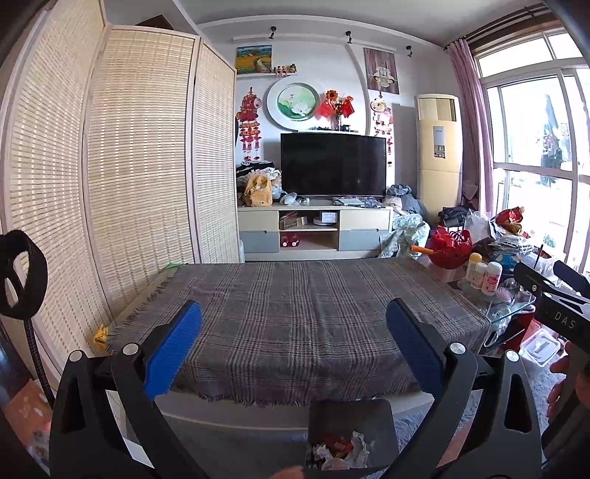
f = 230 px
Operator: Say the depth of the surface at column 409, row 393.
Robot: Roughly 528 millimetres from the viewpoint.
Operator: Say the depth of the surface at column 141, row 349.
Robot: Roughly 67 millimetres from the viewpoint.
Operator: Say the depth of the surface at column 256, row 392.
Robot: Roughly 397 millimetres from the viewpoint.
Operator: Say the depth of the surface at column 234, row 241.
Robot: Roughly 1385 millimetres from the viewpoint.
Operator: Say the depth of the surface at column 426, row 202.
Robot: Roughly 2000 millimetres from the viewpoint.
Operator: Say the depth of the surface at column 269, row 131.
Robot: Roughly 2149 millimetres from the viewpoint.
